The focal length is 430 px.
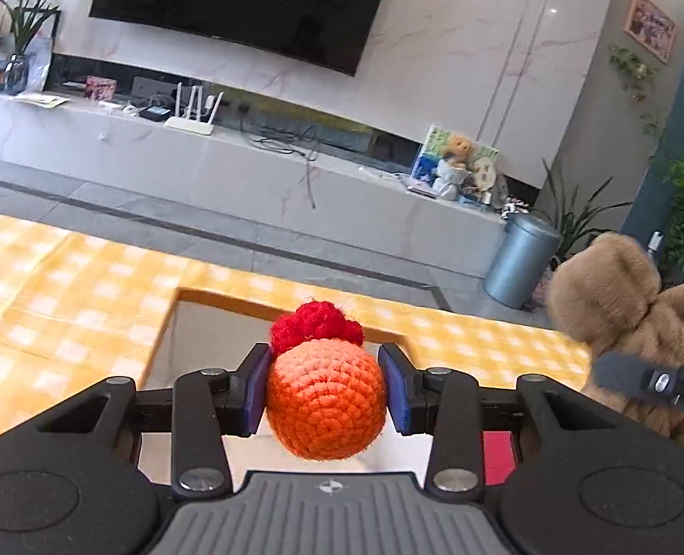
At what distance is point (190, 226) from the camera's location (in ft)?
4.85

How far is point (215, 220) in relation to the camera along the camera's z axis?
1592 millimetres

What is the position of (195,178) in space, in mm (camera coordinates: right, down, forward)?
(-557, -374, 1554)

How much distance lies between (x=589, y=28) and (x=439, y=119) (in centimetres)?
96.7

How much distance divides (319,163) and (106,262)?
123.0 centimetres

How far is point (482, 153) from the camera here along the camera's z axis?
1876mm

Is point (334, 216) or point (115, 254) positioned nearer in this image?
point (115, 254)

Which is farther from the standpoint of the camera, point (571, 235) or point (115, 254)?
point (571, 235)

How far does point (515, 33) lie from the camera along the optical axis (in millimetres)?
1625

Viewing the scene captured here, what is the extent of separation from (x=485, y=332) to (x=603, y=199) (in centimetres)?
198.6

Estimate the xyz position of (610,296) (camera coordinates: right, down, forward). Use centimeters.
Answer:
(12.0, 1.0, 16.8)

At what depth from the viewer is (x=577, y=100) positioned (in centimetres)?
181.4

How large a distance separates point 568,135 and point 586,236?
644 mm

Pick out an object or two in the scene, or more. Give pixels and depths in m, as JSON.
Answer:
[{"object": "ball", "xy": [326, 409], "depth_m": 0.112}, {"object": "long white console", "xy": [213, 165], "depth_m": 1.544}, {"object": "box", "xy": [189, 328], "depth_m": 0.352}, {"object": "grey bin", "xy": [523, 261], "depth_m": 1.716}]

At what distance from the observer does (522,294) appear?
178.0 cm

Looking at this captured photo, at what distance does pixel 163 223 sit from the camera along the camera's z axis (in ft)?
4.69

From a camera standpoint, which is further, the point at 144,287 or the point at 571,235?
the point at 571,235

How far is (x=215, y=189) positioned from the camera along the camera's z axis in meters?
1.59
